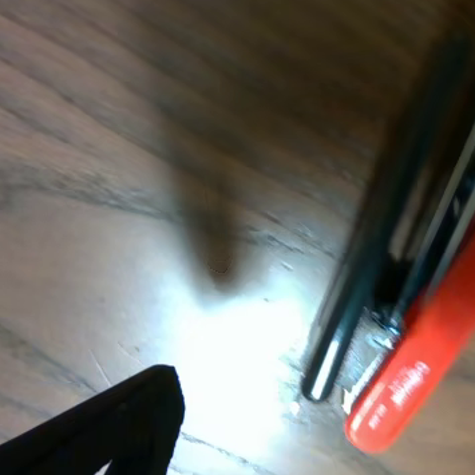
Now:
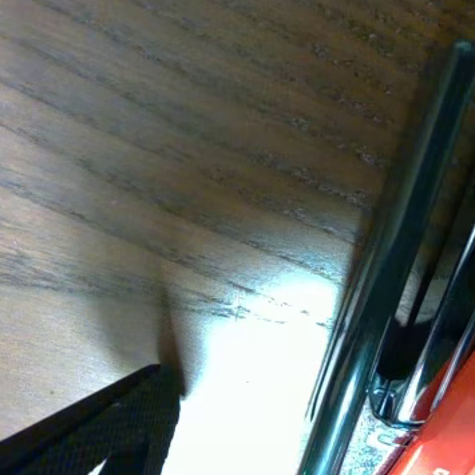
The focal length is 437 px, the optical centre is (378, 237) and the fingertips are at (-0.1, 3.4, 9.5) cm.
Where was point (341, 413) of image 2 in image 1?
[343, 320]
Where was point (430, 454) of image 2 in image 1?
[411, 350]
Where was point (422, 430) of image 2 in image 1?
[404, 334]
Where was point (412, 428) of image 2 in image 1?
[399, 332]
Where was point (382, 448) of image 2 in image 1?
[375, 348]
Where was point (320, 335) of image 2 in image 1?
[329, 263]
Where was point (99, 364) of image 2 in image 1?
[145, 277]
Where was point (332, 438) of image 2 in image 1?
[336, 339]
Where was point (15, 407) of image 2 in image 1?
[70, 311]
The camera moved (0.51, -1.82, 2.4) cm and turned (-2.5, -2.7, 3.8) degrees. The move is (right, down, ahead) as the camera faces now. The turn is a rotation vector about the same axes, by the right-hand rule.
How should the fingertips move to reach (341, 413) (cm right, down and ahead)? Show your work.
Match in image 1: (343, 320)
Lens distortion: small
Corrected for the turn = (343, 320) rotated by (2.5, 2.7, -3.8) degrees = (369, 302)
Disparity in y = 302 - 413 = -111 px
Pixels from centre = 302 - 237 = 65 px
Depth = (focal length * move down - pixels from centre * move ahead) / disparity = (437 * (-1.82) - 65 * 2.4) / (-111) = (-795.34 - 156) / (-111) = -951.34 / (-111) = 8.6 cm
Right of the camera = (x - centre x) * depth / focal length = (341 - 378) * 8.6 / 437 = -0.7 cm
Down from the camera = (y - centre y) * depth / focal length = (413 - 237) * 8.6 / 437 = 3.5 cm
From the fingertips = (right, down, depth) - fingertips = (-0.7, 3.5, 8.6) - (-0.1, 3.4, 9.5) = (-0.6, 0.1, -0.9) cm
Would the fingertips close on that exact spot? yes
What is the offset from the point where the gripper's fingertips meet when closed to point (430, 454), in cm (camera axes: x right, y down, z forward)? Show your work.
Match in image 1: (411, 350)
Lens distortion: small
Corrected for the turn = (411, 350) rotated by (2.5, 2.7, -3.8) degrees = (438, 327)
Disparity in y = 327 - 454 = -127 px
Pixels from centre = 327 - 237 = 90 px
Depth = (focal length * move down - pixels from centre * move ahead) / disparity = (437 * (-1.82) - 90 * 2.4) / (-127) = (-795.34 - 216) / (-127) = -1011.34 / (-127) = 8.0 cm
Right of the camera = (x - centre x) * depth / focal length = (430 - 378) * 8.0 / 437 = 1.0 cm
Down from the camera = (y - centre y) * depth / focal length = (454 - 237) * 8.0 / 437 = 4.0 cm
From the fingertips = (right, down, depth) - fingertips = (1.0, 4.0, 8.0) - (-0.1, 3.4, 9.5) = (1.1, 0.6, -1.5) cm
Would the fingertips close on that exact spot? yes
